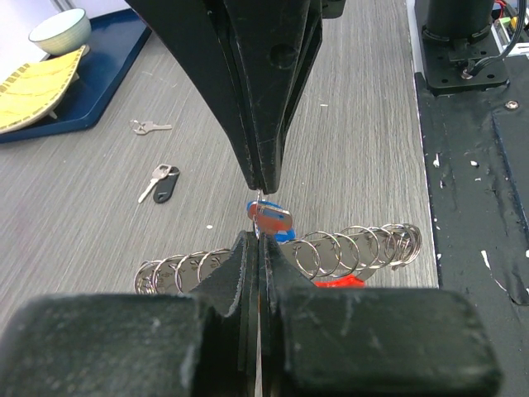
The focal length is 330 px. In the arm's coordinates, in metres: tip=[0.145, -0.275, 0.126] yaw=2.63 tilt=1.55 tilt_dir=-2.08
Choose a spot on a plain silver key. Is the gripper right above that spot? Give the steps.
Plain silver key: at (162, 169)
Where the gripper would land: (303, 318)
Gap right in the picture ≈ -0.143 m
Gap up in the picture ≈ 0.175 m
Picture right, in the arm's axes = (cos(yaw), sin(yaw)) = (cos(2.63), sin(2.63)) = (-0.872, 0.490)
Picture up, in the arm's axes = (-sin(yaw), cos(yaw)) = (-0.490, -0.872)
Move = gap right * picture right + gap up * picture up = -0.143 * (-0.872, 0.490) + 0.175 * (-0.490, -0.872) = (0.039, -0.223) m
New position = tip + move = (0.145, -0.275) + (0.039, -0.223) = (0.184, -0.498) m
Length of the move = sqrt(0.039^2 + (-0.223)^2) = 0.226 m
Lined up (within 0.02 m)? 0.226 >= 0.02, so no
